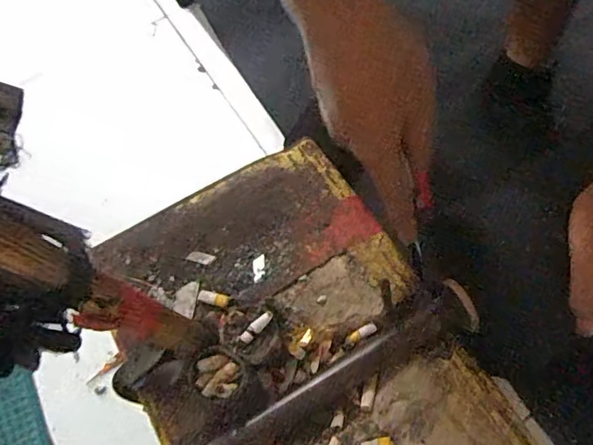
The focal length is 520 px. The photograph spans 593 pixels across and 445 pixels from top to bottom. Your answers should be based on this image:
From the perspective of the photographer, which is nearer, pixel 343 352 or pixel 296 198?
pixel 343 352

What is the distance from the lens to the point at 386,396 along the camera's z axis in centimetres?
37.0

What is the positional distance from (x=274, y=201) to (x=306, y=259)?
0.061 m

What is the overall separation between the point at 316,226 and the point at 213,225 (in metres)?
0.086

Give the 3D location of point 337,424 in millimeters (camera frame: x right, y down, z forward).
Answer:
(30, 148, 367)

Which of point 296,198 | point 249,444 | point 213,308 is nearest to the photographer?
point 249,444

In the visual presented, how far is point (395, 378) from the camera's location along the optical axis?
0.374 m

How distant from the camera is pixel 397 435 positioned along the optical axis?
358mm

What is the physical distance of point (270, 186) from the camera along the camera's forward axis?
0.459m

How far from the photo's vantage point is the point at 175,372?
0.375 m

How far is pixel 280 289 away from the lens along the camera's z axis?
413 mm

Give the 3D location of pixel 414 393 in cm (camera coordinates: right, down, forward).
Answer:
(8.8, 12.7, 36.8)

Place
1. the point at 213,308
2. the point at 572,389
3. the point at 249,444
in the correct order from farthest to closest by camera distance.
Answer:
the point at 572,389 > the point at 213,308 > the point at 249,444

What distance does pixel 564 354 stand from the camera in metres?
0.625

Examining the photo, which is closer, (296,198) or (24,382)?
(296,198)

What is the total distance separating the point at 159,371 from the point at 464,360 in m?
0.225

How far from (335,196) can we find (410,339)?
0.141m

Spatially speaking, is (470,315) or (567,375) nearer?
(470,315)

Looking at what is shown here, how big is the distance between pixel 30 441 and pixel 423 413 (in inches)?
18.60

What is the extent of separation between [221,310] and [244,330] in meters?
0.033

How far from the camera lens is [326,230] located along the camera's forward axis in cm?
43.7

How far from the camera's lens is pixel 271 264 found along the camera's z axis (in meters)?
0.426

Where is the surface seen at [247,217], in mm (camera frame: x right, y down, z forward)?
(-39, -3, 446)
